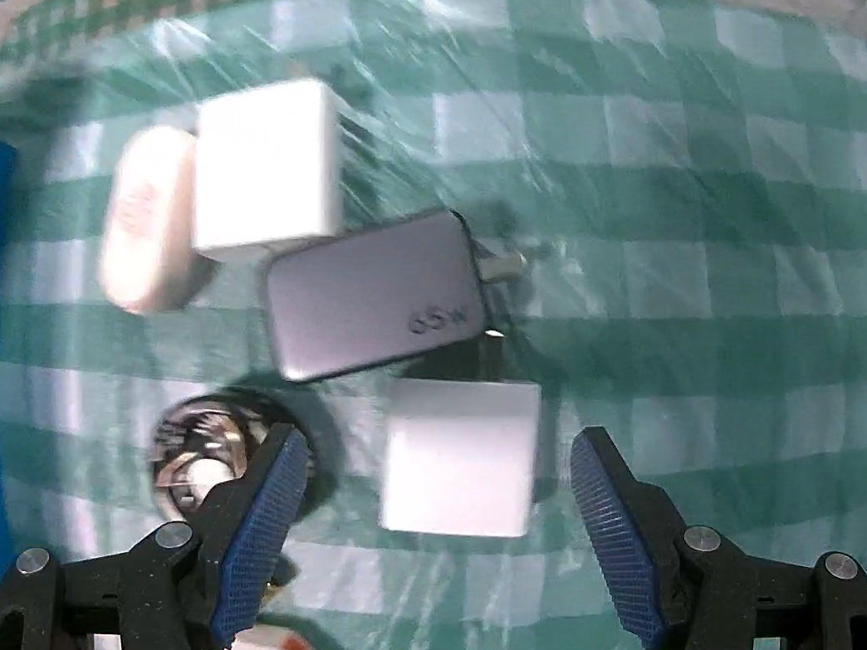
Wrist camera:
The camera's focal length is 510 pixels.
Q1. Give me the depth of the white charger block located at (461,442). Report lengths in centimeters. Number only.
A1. 15.4

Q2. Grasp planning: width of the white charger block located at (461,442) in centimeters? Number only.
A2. 4.6

